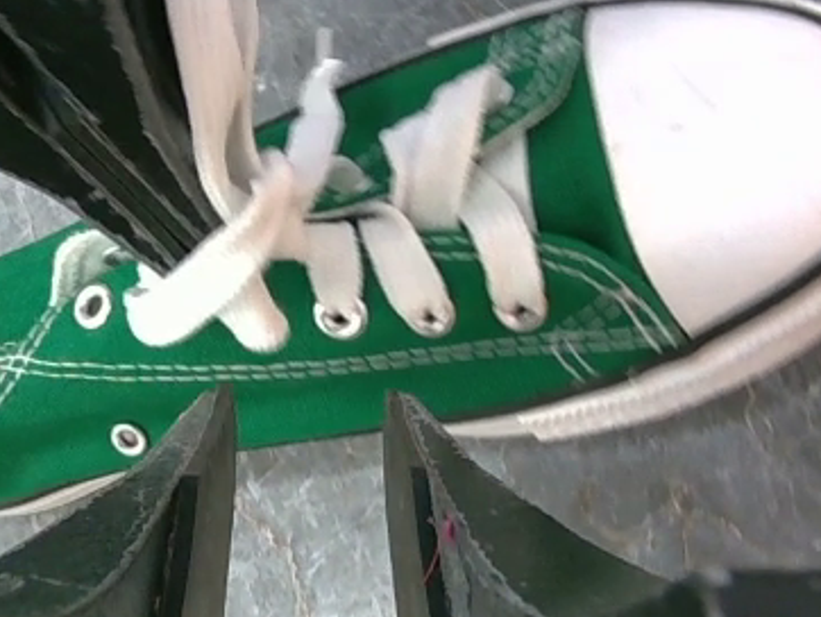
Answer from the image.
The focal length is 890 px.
### To place the white toe cap @ column 745, row 121 at the green canvas sneaker @ column 568, row 223, which direction across the image would it travel, left or right?
left

### On screen, must the white toe cap @ column 745, row 121 move down or up to reach the green canvas sneaker @ column 568, row 223?
down

